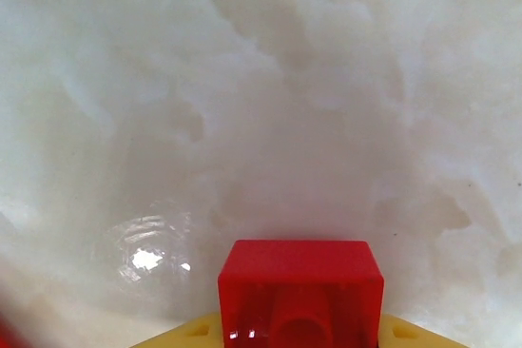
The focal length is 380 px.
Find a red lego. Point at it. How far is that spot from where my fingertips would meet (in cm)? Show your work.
Where the fingertips would meet: at (301, 335), depth ≈ 9.4 cm
Red lego: at (300, 300), depth ≈ 6.9 cm
Forward = object depth - fingertip depth = 6.9 - 9.4 = -2.5 cm
Right of the fingertips ≈ 0.0 cm
Down from the fingertips ≈ -1.6 cm
Straight-line distance = sqrt(forward^2 + right^2 + down^2) = sqrt((-2.5)^2 + 0.0^2 + (-1.6)^2) = 3.0 cm
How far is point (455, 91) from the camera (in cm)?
8.5
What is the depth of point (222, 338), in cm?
7.7
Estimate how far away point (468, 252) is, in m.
0.096
